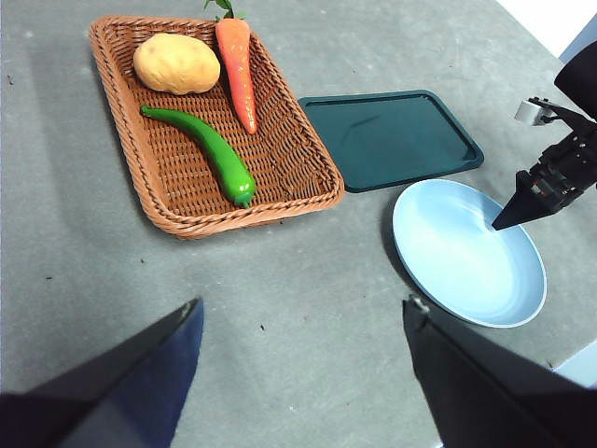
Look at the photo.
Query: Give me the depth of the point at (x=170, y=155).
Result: The camera is 442 millimeters from the point at (x=170, y=155).
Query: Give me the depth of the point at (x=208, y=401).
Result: The camera is 334 millimeters from the point at (x=208, y=401).
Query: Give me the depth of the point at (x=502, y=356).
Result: The camera is 91 millimeters from the point at (x=502, y=356).
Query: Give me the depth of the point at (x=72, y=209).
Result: The camera is 387 millimeters from the point at (x=72, y=209).
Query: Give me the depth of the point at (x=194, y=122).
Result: The camera is 447 millimeters from the point at (x=194, y=122).
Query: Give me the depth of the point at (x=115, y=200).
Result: The camera is 407 millimeters from the point at (x=115, y=200).
